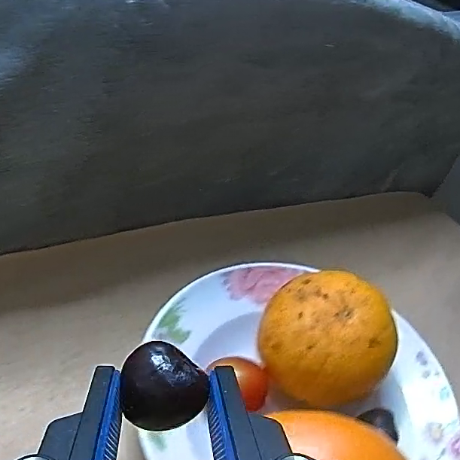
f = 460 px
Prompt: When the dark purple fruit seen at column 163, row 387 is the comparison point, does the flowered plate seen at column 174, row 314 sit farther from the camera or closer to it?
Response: farther

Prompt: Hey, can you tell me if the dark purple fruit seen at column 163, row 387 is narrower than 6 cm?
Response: yes

